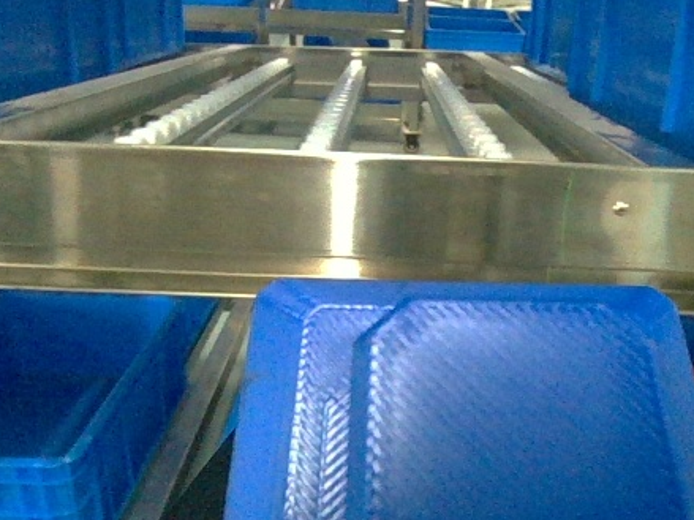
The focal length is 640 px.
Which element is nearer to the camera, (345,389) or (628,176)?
(345,389)

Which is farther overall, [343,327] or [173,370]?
[173,370]

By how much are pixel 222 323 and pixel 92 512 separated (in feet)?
1.945

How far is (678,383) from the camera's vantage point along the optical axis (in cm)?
6.2

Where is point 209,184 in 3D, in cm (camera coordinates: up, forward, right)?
(4.6, 39.1, -8.3)

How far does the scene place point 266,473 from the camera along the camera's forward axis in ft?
0.219

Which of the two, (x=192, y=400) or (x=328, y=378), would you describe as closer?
(x=328, y=378)

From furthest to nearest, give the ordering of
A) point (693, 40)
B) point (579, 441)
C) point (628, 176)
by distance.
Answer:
point (693, 40), point (628, 176), point (579, 441)

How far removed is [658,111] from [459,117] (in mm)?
228

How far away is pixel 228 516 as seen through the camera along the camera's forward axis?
6.6 centimetres

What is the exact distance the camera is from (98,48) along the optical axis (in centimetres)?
79.4

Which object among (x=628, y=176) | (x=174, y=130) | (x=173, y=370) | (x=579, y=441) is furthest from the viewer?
(x=173, y=370)

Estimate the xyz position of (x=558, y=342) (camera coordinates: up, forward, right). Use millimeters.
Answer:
(-9, 65, 22)

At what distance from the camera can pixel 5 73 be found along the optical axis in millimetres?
591

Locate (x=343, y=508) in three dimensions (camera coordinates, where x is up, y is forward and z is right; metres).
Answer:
(-0.025, 0.064, 0.000)

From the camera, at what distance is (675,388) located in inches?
2.45

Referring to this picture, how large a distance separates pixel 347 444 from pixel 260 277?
0.349 m

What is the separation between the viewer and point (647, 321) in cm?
6.4

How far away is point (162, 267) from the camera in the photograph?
1.363 feet

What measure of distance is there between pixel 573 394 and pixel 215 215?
35.4 cm

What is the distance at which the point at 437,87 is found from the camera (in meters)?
0.923

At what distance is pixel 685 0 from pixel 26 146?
453 millimetres

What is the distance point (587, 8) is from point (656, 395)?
0.753 metres
